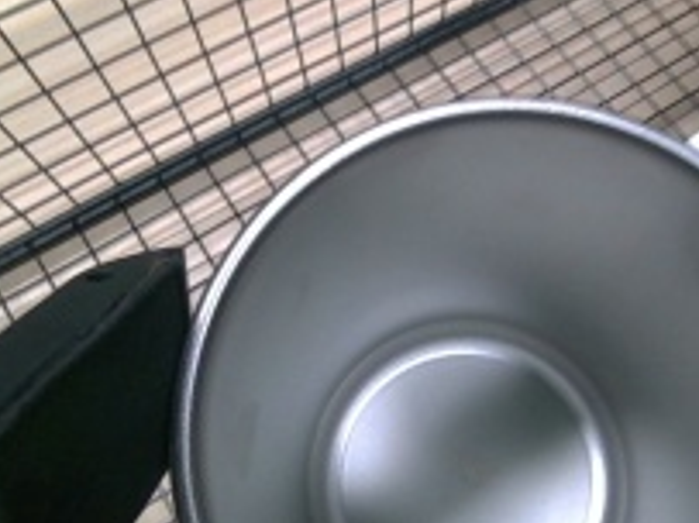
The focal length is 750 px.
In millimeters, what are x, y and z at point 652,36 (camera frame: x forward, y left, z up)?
(239, -103, 77)

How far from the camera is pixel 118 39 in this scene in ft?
0.834

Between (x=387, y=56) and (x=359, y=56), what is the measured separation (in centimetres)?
1.1

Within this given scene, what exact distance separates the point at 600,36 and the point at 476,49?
0.043 metres

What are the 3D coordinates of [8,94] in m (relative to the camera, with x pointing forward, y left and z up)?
(0.249, 0.103, 0.052)

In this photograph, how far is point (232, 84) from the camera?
0.245 m

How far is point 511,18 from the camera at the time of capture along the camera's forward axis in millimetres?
246

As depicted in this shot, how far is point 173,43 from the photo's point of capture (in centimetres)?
25.3

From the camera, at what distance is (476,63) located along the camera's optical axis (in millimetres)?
240

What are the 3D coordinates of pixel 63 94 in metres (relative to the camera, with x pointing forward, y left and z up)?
(0.247, 0.087, 0.052)

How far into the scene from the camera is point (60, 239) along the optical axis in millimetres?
228

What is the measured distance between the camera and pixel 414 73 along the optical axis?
0.241m

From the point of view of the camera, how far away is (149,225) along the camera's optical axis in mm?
229

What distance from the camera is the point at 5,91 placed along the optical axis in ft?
0.818
